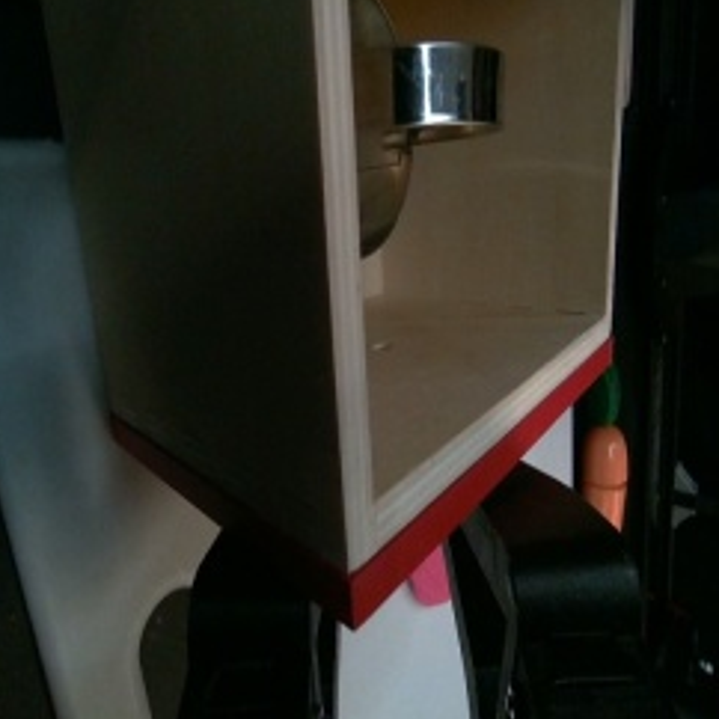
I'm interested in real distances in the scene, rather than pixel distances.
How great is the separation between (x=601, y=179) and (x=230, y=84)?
0.100 meters

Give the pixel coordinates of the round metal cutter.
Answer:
(444, 90)

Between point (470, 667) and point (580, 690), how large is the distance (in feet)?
0.137

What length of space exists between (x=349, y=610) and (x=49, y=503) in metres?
0.088

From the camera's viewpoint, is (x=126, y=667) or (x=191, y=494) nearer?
(x=191, y=494)

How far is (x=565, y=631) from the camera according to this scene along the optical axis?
70mm

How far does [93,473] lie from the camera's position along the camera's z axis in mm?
119

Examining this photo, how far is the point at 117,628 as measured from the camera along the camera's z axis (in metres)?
0.127

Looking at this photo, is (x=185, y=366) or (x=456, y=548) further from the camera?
(x=456, y=548)

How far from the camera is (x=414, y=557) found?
0.245 ft

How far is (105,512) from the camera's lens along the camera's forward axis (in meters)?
0.122

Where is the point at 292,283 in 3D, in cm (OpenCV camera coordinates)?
(-0.9, -0.7, 6.1)

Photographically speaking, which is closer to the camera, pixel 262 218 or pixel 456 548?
pixel 262 218

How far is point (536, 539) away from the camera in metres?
0.078

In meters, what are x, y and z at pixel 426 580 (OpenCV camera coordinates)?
(0.032, 0.080, 0.224)

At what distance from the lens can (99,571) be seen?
0.400ft

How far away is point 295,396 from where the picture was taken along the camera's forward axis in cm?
6.4
